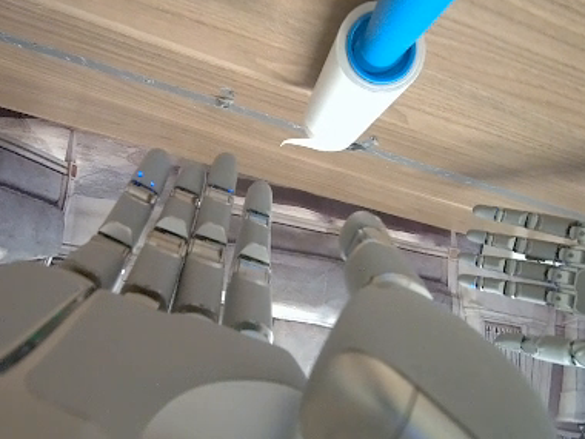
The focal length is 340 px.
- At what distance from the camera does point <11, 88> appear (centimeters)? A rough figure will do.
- 41cm
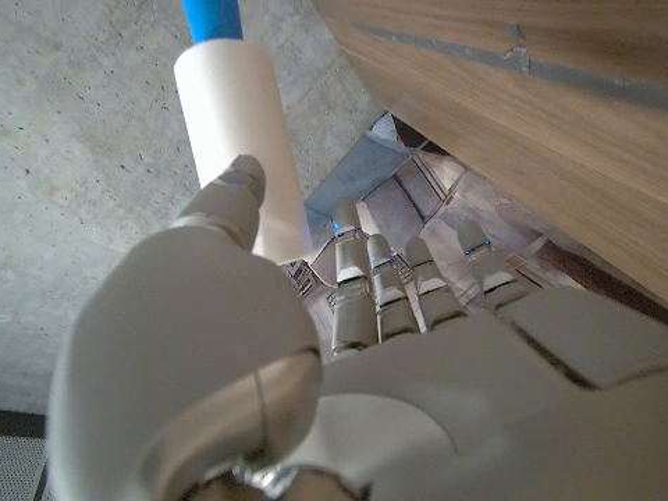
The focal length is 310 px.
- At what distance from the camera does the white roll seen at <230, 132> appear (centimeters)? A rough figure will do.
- 16cm
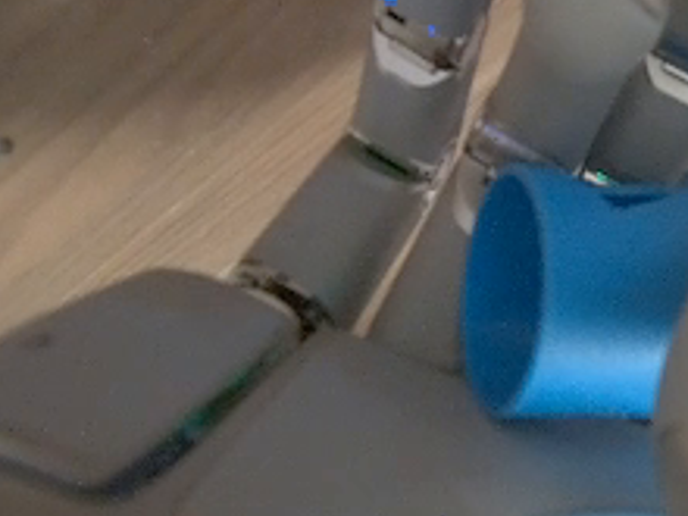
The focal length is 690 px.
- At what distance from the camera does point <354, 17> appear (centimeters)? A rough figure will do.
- 16cm
